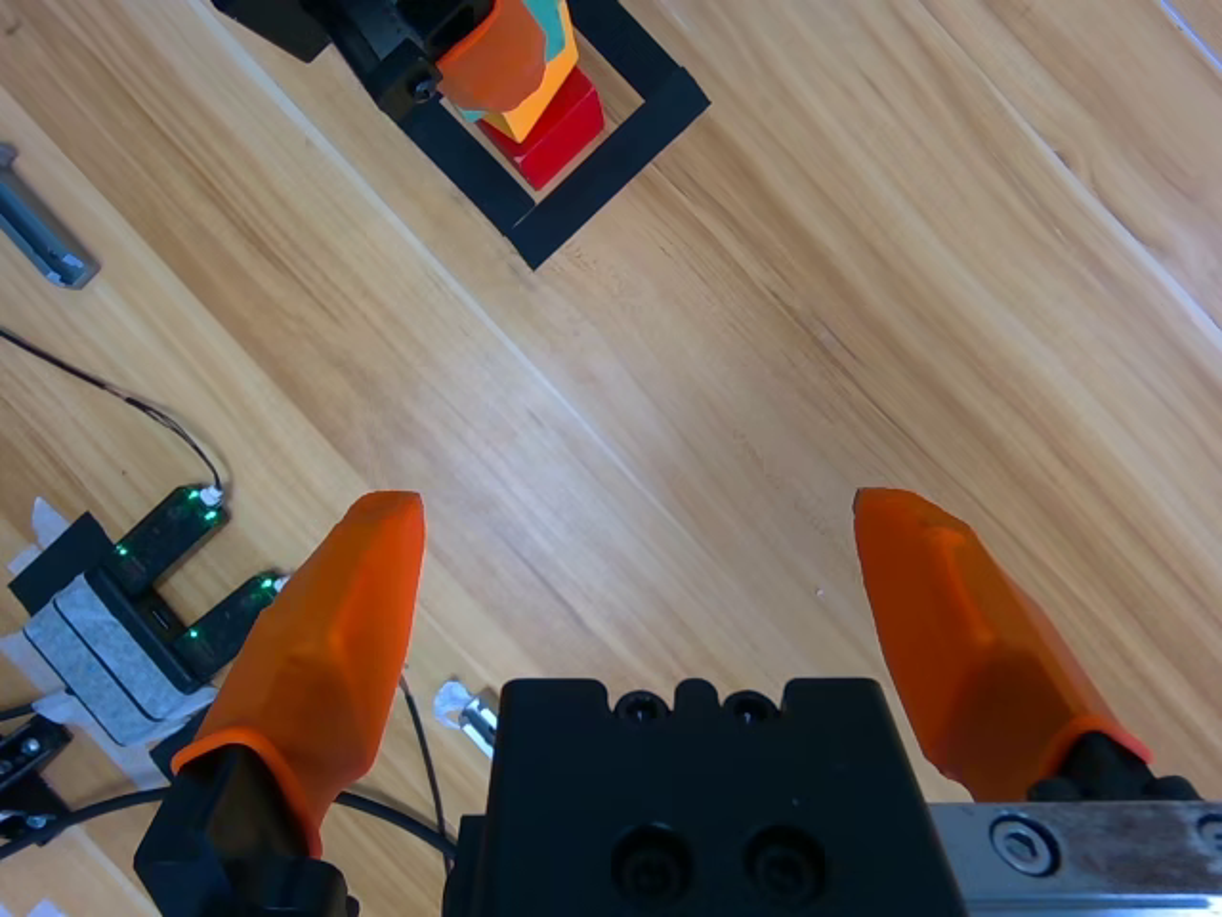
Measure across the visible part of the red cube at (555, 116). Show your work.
True span: about 4.1 cm
Opposite edges: (508, 157), (592, 85)
Span in pixels = sqrt((592 - 508)^2 + (157 - 85)^2) = 111 px
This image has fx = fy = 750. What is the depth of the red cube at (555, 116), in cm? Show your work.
Distance = focal length * true span / span in pixels = 750 * 4.1 / 111 = 27.7 cm
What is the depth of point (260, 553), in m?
0.343
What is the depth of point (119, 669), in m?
0.332
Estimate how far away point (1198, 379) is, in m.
0.308
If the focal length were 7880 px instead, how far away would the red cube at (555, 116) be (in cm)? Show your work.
Distance = focal length * true span / span in pixels = 7880 * 4.1 / 111 = 291.1 cm
